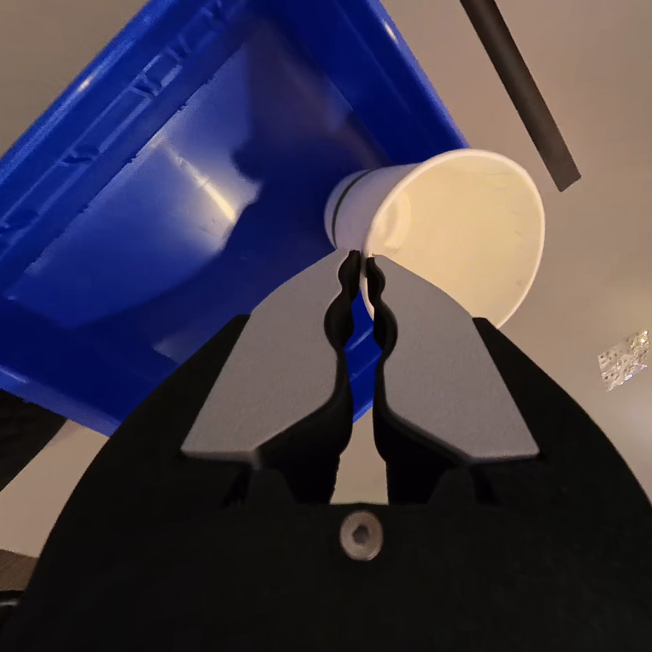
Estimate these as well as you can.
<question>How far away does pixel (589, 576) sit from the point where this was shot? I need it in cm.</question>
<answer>It's roughly 4.6 cm from the lens.</answer>
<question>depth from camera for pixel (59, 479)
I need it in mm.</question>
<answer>348 mm or so.</answer>
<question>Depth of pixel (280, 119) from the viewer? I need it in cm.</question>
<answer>Its depth is about 23.6 cm.</answer>
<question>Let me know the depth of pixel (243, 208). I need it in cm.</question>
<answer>Close to 26.1 cm.</answer>
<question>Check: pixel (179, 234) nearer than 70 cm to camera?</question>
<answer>yes</answer>
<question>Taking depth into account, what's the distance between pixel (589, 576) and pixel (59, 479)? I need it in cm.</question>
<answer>Best guess: 40.6 cm.</answer>
